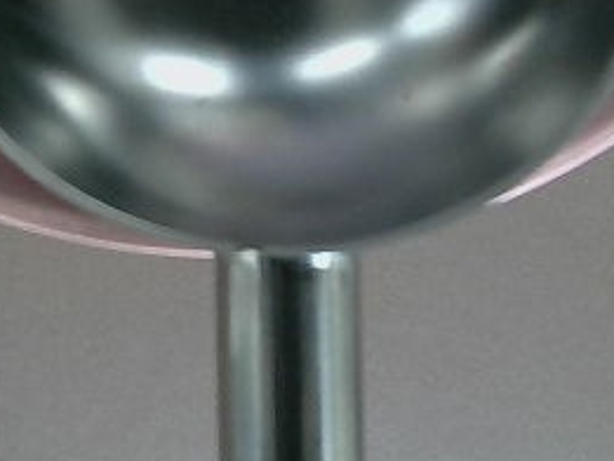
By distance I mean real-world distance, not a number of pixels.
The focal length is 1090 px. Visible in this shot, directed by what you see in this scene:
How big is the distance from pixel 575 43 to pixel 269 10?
0.123ft

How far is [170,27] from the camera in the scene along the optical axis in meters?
0.133

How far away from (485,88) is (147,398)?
0.162 m

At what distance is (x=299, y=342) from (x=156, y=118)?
0.110 ft

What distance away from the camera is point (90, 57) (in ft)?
0.429

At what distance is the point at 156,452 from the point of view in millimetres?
279

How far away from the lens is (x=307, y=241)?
0.120 metres

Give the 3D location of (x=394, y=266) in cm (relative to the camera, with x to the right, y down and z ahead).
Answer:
(2.1, 0.9, 27.6)

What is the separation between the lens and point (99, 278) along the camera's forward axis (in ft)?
0.851

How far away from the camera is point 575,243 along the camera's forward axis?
0.285m

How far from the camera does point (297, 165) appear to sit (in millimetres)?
128

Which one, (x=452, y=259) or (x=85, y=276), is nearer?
(x=85, y=276)

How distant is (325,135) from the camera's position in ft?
0.430

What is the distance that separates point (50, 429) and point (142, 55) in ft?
0.529

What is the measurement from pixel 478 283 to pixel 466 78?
15.3 centimetres

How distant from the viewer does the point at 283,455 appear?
116 millimetres

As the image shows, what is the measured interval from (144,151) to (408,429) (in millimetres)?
181

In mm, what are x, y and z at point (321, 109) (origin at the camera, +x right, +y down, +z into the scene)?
(2, -15, 133)

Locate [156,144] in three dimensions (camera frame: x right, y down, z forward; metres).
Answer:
(-0.018, -0.010, 0.129)

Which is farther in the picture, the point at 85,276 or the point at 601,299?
the point at 601,299
